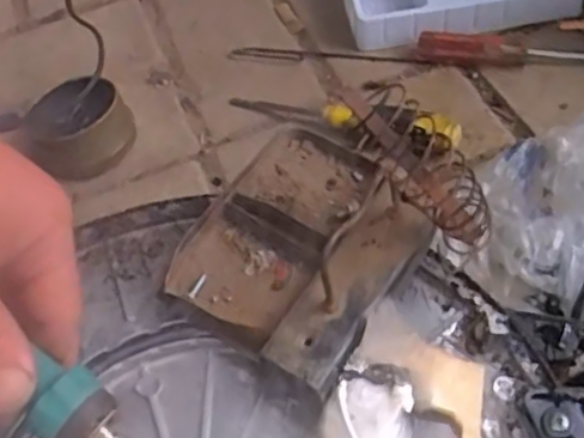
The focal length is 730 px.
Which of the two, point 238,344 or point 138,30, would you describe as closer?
point 238,344

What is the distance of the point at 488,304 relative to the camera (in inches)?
13.52

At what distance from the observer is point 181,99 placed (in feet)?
1.778

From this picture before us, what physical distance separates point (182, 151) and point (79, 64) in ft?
0.459

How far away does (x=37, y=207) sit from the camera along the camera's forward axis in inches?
10.83

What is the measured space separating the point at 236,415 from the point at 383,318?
0.259 feet

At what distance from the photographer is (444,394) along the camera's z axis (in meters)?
0.318

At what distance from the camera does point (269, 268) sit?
0.357m

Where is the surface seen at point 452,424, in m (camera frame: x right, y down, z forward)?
(0.068, 0.087, 0.316)

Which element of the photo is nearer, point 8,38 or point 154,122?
point 154,122

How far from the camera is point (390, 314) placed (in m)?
0.311

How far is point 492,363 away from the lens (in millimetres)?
335

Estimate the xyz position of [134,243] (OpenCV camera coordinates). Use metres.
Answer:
(-0.081, 0.012, 0.390)

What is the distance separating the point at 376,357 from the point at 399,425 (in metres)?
0.030

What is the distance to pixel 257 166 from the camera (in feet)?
1.279

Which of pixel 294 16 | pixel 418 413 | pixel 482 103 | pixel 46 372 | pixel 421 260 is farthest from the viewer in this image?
pixel 294 16

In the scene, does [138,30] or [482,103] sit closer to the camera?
[482,103]

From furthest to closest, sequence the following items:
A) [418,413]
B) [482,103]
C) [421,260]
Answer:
[482,103]
[421,260]
[418,413]

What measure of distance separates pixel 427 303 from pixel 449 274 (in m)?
0.017

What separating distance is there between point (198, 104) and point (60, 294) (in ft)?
0.903

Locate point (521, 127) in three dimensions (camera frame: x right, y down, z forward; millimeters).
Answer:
(154, -61, 482)

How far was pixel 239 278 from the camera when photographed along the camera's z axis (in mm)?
359

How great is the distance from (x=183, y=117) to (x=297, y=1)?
14.4 cm
